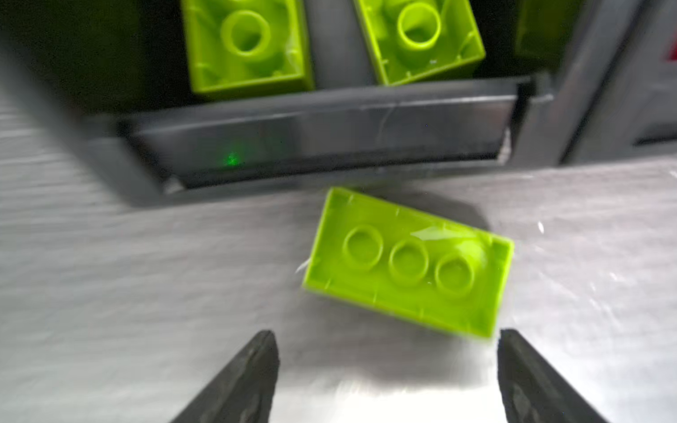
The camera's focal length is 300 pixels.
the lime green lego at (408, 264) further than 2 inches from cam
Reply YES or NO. YES
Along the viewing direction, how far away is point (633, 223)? It's about 3.9 inches away.
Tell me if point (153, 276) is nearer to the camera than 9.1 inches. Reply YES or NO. YES
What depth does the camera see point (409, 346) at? I'd estimate 4.5 inches.
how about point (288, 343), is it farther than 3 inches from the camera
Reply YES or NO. YES
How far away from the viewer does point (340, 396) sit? Looks like 4.7 inches.
